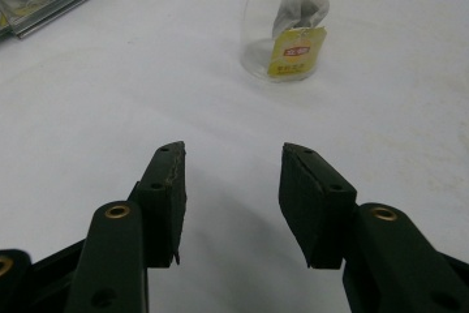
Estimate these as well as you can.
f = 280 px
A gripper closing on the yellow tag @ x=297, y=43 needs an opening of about 2.6 centimetres.
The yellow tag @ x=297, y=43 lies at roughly 14.8 centimetres from the camera.
